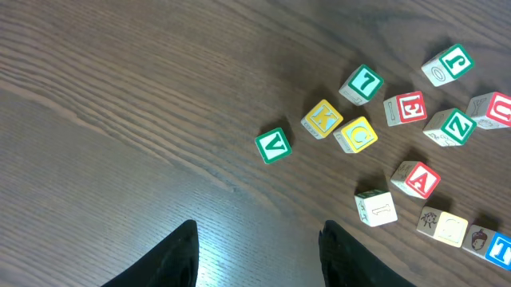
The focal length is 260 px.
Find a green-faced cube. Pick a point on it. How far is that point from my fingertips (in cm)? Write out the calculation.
Where the fingertips would meet: at (254, 235), depth ≈ 9.5 cm
Green-faced cube: at (449, 128), depth ≈ 27.2 cm
Ahead = object depth - fingertip depth = 27.2 - 9.5 = 17.7 cm
Right of the fingertips ≈ 20.5 cm
Down from the fingertips ≈ -5.0 cm
Total distance = sqrt(ahead^2 + right^2 + down^2) = sqrt(17.7^2 + 20.5^2 + (-5.0)^2) = 27.5 cm
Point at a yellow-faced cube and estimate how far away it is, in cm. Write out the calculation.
Pixel: (322, 119)
Edge pixels: (310, 131), (333, 108)
Size in pixels = sqrt((333 - 310)^2 + (131 - 108)^2) = 33 px
Actual size ≈ 3.4 cm
Depth = focal length * actual size / size in pixels = 260 * 3.4 / 33 = 26.8 cm
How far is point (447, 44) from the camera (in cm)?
30.8
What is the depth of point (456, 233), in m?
0.27
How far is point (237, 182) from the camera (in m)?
0.30
